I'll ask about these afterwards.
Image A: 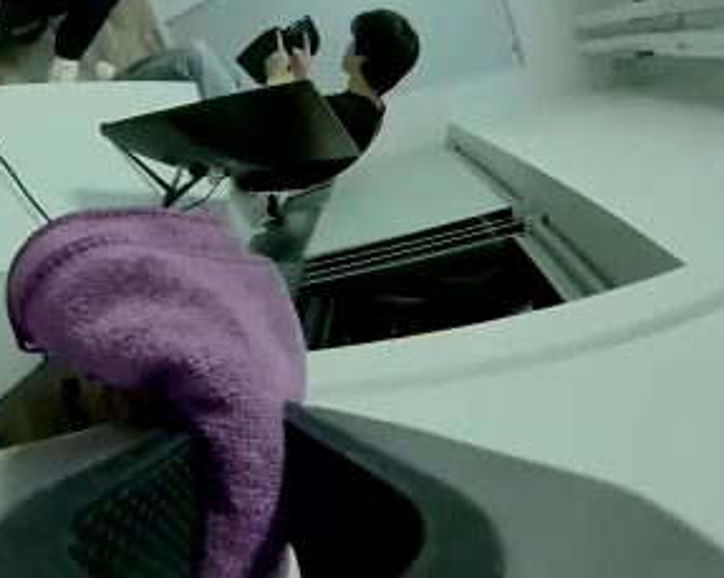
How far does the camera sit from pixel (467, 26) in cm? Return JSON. {"result_cm": 234}
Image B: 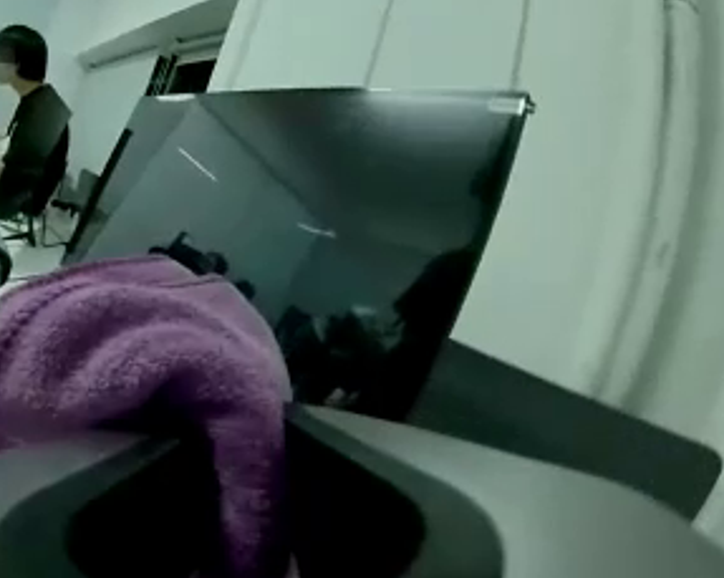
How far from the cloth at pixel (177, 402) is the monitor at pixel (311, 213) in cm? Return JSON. {"result_cm": 23}
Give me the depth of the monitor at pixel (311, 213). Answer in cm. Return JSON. {"result_cm": 30}
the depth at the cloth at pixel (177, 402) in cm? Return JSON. {"result_cm": 9}
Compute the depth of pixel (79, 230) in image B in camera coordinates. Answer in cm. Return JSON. {"result_cm": 54}
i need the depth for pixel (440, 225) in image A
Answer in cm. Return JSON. {"result_cm": 158}
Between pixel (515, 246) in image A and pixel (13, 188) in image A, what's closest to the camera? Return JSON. {"result": "pixel (13, 188) in image A"}
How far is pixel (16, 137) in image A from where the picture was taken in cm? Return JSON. {"result_cm": 42}
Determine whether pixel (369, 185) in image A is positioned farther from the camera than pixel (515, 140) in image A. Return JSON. {"result": true}
